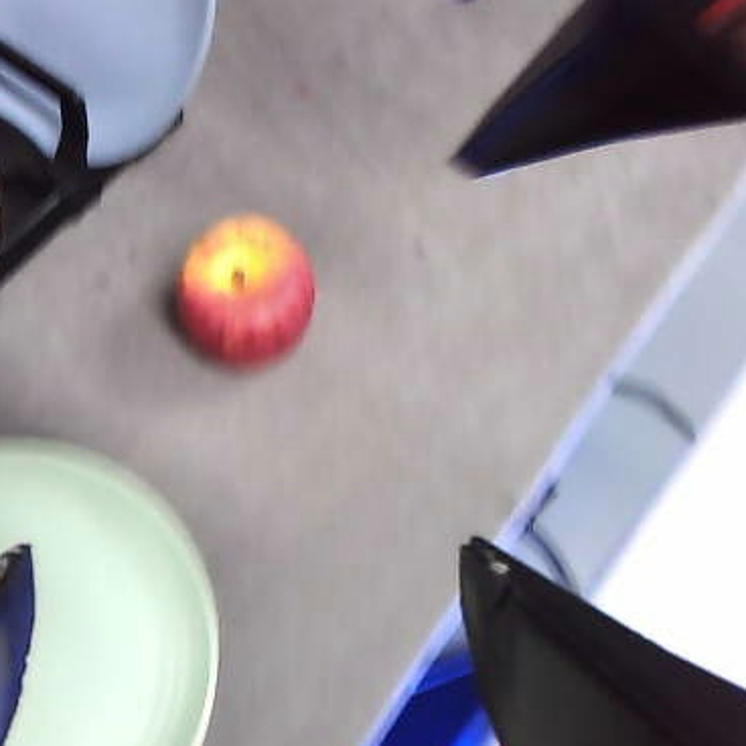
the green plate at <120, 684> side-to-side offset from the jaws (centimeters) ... left: 6
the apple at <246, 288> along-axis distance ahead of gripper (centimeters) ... 32
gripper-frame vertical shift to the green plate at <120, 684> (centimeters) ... down: 20
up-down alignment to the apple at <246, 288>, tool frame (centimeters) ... down: 4
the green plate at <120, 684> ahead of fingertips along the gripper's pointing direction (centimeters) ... 23
